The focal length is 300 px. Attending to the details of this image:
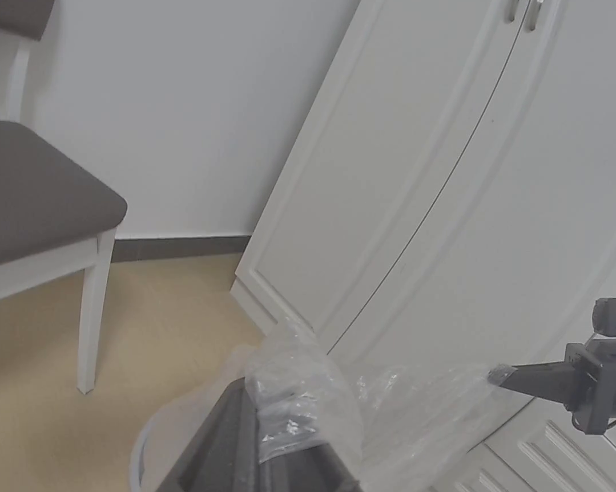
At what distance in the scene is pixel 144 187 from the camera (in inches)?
29.42

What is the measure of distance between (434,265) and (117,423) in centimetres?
70.7

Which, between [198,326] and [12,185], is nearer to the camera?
[12,185]

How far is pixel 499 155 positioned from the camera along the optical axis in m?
0.505

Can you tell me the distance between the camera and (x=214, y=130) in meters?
0.804

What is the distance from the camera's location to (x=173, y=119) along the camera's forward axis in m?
0.689

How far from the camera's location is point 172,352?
670 millimetres

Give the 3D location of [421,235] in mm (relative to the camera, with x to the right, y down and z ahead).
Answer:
(237, -20, 605)

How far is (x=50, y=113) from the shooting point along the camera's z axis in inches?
17.66

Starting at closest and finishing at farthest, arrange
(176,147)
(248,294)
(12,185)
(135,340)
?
(12,185), (135,340), (176,147), (248,294)

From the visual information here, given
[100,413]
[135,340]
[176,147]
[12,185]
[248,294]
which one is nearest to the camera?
[12,185]

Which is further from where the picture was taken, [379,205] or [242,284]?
[242,284]

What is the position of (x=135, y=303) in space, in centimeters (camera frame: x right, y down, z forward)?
(-47.8, 16.7, 73.1)

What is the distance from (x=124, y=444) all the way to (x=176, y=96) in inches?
31.76

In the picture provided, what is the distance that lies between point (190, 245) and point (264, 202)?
0.345 meters

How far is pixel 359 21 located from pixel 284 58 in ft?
0.902

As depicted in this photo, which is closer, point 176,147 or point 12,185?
point 12,185

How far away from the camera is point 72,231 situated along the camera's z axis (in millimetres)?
243

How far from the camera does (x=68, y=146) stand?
521 mm

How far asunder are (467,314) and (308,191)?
0.470 m

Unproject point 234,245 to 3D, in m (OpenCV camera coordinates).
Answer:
(-0.307, -0.002, 1.206)

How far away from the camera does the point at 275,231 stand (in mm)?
840

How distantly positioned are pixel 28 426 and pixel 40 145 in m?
0.499
